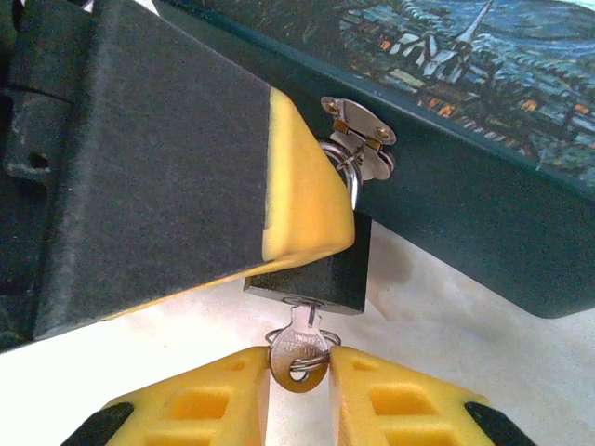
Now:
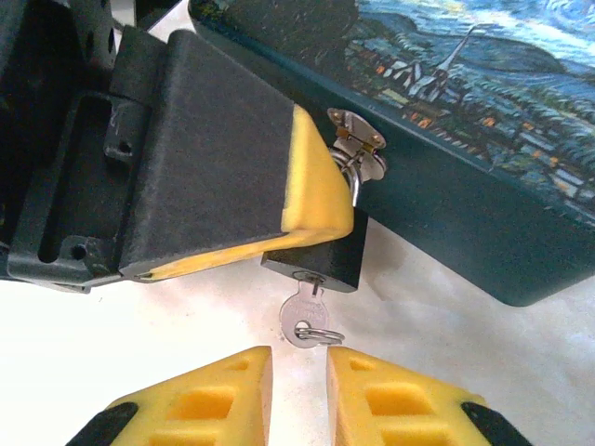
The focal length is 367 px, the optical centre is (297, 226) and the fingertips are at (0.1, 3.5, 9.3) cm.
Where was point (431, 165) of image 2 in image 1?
[453, 161]
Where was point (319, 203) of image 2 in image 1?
[310, 215]
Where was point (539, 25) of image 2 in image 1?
out of view
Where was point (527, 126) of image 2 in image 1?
[581, 109]
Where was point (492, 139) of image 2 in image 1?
[536, 128]
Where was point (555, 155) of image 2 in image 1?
out of view
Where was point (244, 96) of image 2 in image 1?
[201, 80]
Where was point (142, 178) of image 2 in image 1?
[61, 205]
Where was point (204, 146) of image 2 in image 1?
[147, 152]
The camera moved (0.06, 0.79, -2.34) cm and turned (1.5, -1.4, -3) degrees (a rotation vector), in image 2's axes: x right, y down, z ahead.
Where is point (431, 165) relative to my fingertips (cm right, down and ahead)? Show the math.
Match in image 1: (453, 161)
Lens distortion: small
With the camera's turn undone = (453, 161) rotated by (-1.5, 1.4, 3) degrees = (466, 179)
Disparity in x = 466 - 431 = 35 px
Pixels from centre = 466 - 297 = 169 px
Depth = (focal length * move right - pixels from centre * move ahead) / disparity = (367 * 0.06 - 169 * (-2.34)) / 35 = (22.02 - (-395.46)) / 35 = 417.48 / 35 = 11.9 cm
Right of the camera = (x - centre x) * depth / focal length = (431 - 297) * 11.9 / 367 = 4.3 cm
Down from the camera = (y - centre y) * depth / focal length = (165 - 226) * 11.9 / 367 = -2.0 cm
From the fingertips = (right, down, depth) - fingertips = (4.3, -2.0, 11.9) - (0.1, 3.5, 9.3) = (4.2, -5.5, 2.6) cm
If I closed now, would that point be between the fingertips? no
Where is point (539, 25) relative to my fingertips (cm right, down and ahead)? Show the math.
Match in image 1: out of view, so can't triangulate
Estimated depth ≈ 11.5 cm
Right of the camera ≈ 7.7 cm
Down from the camera ≈ -6.4 cm
From the fingertips = (right, down, depth) - fingertips = (7.7, -6.4, 11.5) - (0.1, 3.5, 9.3) = (7.6, -9.9, 2.2) cm
If I closed now, would that point be between the fingertips? no
